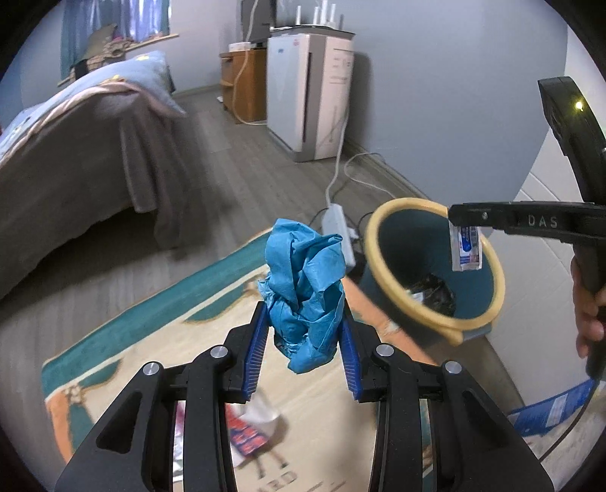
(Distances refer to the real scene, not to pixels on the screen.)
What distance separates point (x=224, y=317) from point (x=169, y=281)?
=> I'd say 39.1 centimetres.
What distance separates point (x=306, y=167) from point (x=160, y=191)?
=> I'd say 60.8 centimetres.
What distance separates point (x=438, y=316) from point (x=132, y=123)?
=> I'd say 68.0 centimetres.
